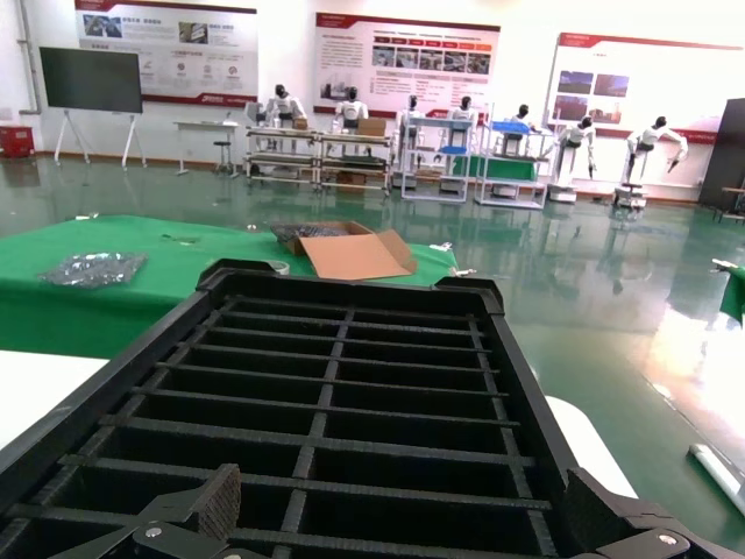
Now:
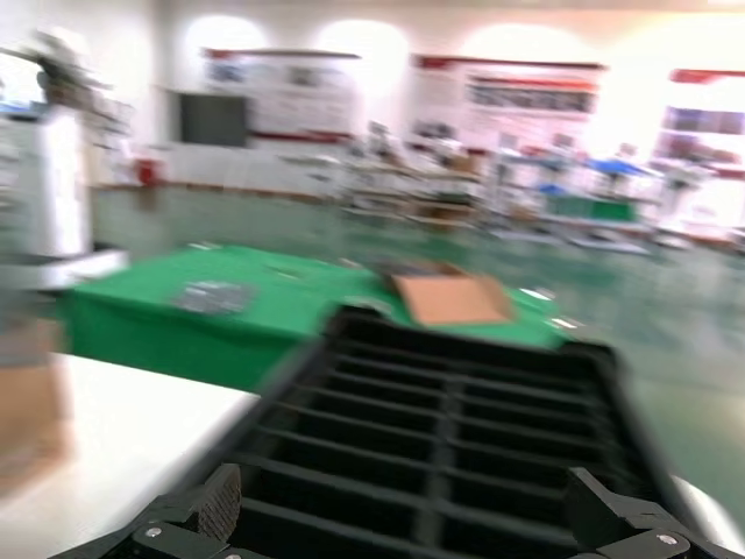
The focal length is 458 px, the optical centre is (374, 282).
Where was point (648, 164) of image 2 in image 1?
[542, 125]
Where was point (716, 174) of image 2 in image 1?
[601, 133]
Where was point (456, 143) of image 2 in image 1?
[362, 106]
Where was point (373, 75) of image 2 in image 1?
[271, 32]
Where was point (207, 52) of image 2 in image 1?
[81, 3]
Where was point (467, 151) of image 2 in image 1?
[373, 114]
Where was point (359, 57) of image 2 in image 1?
[255, 12]
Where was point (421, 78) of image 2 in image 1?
[324, 37]
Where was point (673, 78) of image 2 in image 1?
[560, 42]
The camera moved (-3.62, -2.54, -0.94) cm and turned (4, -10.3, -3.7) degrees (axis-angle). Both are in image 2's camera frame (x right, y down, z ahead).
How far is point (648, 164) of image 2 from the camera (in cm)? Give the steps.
Same point in image 1: (542, 125)
Lens distortion: small
Without the rotation = (542, 125) rotated by (-4, 10.3, 3.7) degrees = (648, 162)
Disparity in y = 162 - 164 = -2 px, too small to triangulate
Depth by eye ≈ 593.5 cm
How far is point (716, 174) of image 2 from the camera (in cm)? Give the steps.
Same point in image 1: (601, 133)
Lens distortion: small
Without the rotation = (601, 133) rotated by (-4, 10.3, 3.7) degrees = (718, 172)
Disparity in x = 718 - 716 = 2 px, too small to triangulate
Depth by eye ≈ 572.0 cm
